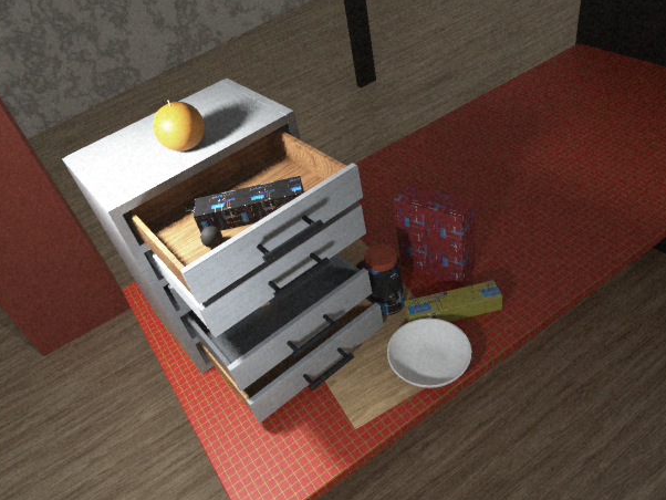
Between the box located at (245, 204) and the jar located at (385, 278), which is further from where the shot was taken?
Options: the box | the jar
the jar
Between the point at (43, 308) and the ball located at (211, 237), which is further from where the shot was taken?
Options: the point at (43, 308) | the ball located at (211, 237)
the point at (43, 308)
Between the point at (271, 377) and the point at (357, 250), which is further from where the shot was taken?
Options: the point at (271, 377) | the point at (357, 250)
the point at (357, 250)
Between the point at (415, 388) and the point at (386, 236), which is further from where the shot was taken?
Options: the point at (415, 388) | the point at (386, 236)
the point at (386, 236)
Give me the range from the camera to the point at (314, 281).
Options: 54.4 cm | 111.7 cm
111.7 cm
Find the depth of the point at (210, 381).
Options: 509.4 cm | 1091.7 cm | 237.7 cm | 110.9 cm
110.9 cm
